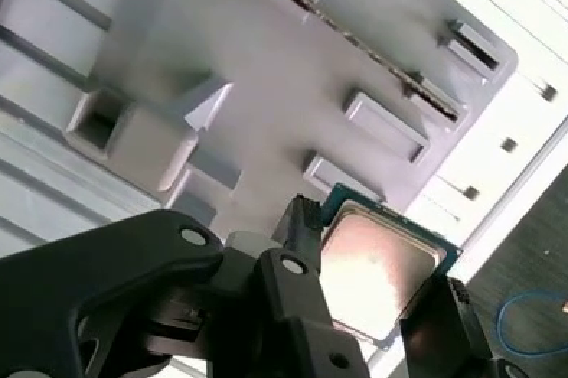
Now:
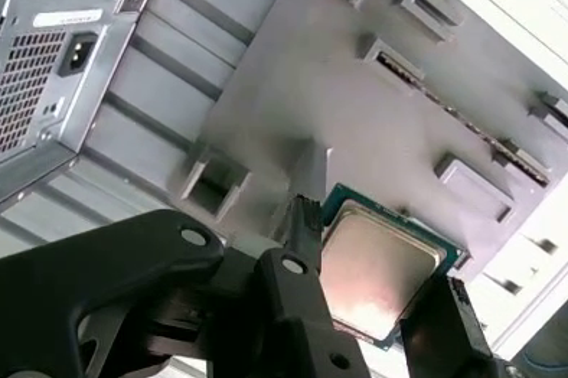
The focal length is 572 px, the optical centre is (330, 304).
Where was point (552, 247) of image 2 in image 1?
[475, 193]
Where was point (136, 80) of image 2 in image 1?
[22, 10]
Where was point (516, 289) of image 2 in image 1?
hidden
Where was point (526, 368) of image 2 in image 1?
[509, 357]
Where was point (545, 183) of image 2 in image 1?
[455, 117]
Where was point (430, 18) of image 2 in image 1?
out of view
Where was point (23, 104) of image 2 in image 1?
out of view
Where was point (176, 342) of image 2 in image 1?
on the gripper
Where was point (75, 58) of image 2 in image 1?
out of view
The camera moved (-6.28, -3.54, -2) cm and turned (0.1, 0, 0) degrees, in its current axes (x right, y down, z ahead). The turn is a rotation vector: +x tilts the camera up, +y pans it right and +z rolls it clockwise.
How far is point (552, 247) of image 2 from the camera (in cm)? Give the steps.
In image 1: (475, 193)
Lens distortion: small
Corrected for the turn = (475, 193) rotated by (-0.1, 0, 0) degrees = (475, 194)
Parallax in x = 475 - 552 = -77 px
Pixels from centre = 475 - 330 = 145 px
Depth = (focal length · move right - pixels from centre · move ahead) / parallax = (572 · (-6.28) - 145 · (-2)) / (-77) = (-3592.16 - (-290)) / (-77) = -3302.16 / (-77) = 42.9 cm
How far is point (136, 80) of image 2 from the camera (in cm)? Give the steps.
In image 1: (22, 10)
Lens distortion: small
Corrected for the turn = (22, 10) rotated by (-0.1, 0, 0) degrees = (22, 11)
Parallax in x = 22 - 136 = -114 px
Pixels from centre = 22 - 330 = -308 px
Depth = (focal length · move right - pixels from centre · move ahead) / parallax = (572 · (-6.28) - (-308) · (-2)) / (-114) = (-3592.16 - 616) / (-114) = -4208.16 / (-114) = 36.9 cm
